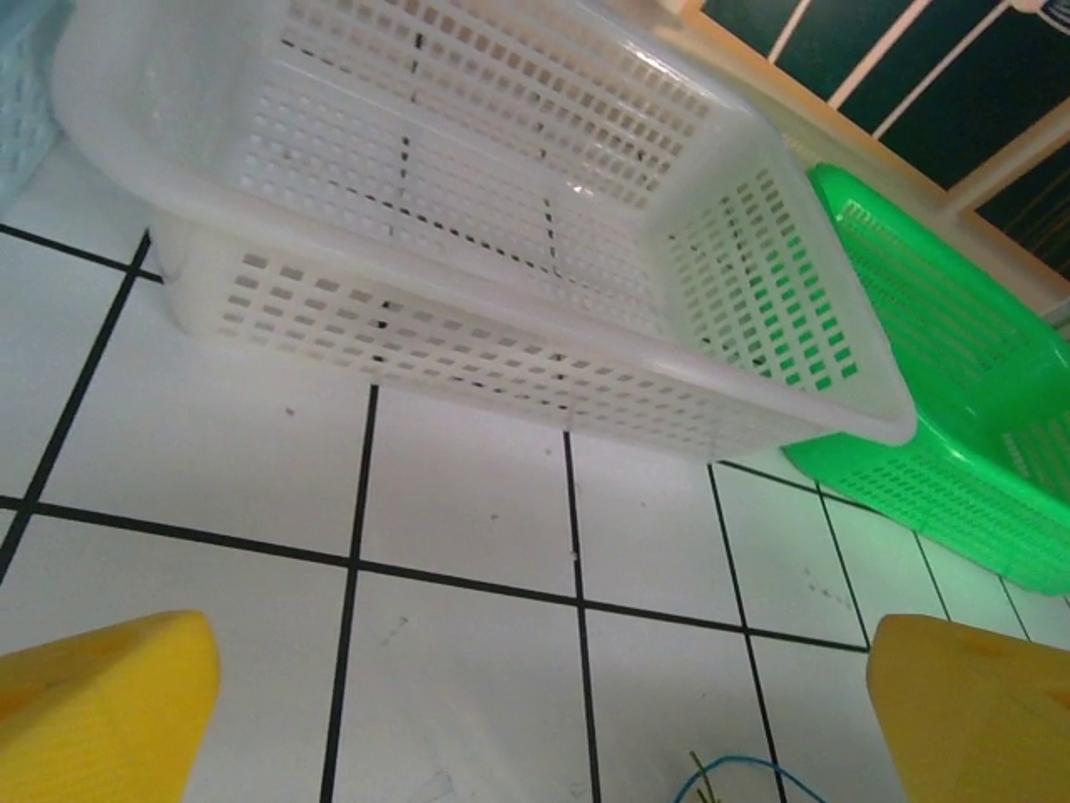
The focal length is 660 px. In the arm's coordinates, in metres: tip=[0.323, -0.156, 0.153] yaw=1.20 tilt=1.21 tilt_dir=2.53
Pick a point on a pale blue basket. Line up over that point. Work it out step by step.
Pale blue basket: pixel (30, 29)
Going straight down, the gripper lands at: (266, 790)
Gap right in the image ≈ -0.134 m
Gap up in the image ≈ 0.172 m
Image right, in the arm's axes = (cos(yaw), sin(yaw)) = (cos(1.20), sin(1.20)) = (0.362, 0.932)
Image up, in the arm's axes = (-sin(yaw), cos(yaw)) = (-0.932, 0.362)
Move = gap right × image right + gap up × image up = -0.134 × (0.362, 0.932) + 0.172 × (-0.932, 0.362) = (-0.209, -0.063) m
Goal = tip + move = (0.323, -0.156) + (-0.209, -0.063) = (0.114, -0.219) m
Length of the move = √((-0.209)² + (-0.063)²) = 0.218 m
Already lined up (within 0.02 m)? 0.218 ≥ 0.02, so no
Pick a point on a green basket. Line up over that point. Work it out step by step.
Green basket: pixel (978, 480)
Going straight down, the gripper lands at: (266, 790)
Gap right in the image ≈ 0.311 m
Gap up in the image ≈ 0.161 m
Image right, in the arm's axes = (cos(yaw), sin(yaw)) = (cos(1.20), sin(1.20)) = (0.362, 0.932)
Image up, in the arm's axes = (-sin(yaw), cos(yaw)) = (-0.932, 0.362)
Move = gap right × image right + gap up × image up = 0.311 × (0.362, 0.932) + 0.161 × (-0.932, 0.362) = (-0.037, 0.348) m
Goal = tip + move = (0.323, -0.156) + (-0.037, 0.348) = (0.286, 0.192) m
Length of the move = √((-0.037)² + 0.348²) = 0.350 m
Already lined up (within 0.02 m)? 0.350 ≥ 0.02, so no
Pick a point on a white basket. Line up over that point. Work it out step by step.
White basket: pixel (489, 201)
Going straight down, the gripper lands at: (266, 790)
Gap right in the image ≈ 0.048 m
Gap up in the image ≈ 0.313 m
Image right, in the arm's axes = (cos(yaw), sin(yaw)) = (cos(1.20), sin(1.20)) = (0.362, 0.932)
Image up, in the arm's axes = (-sin(yaw), cos(yaw)) = (-0.932, 0.362)
Move = gap right × image right + gap up × image up = 0.048 × (0.362, 0.932) + 0.313 × (-0.932, 0.362) = (-0.274, 0.158) m
Goal = tip + move = (0.323, -0.156) + (-0.274, 0.158) = (0.049, 0.002) m
Length of the move = √((-0.274)² + 0.158²) = 0.316 m
Already lined up (within 0.02 m)? 0.316 ≥ 0.02, so no
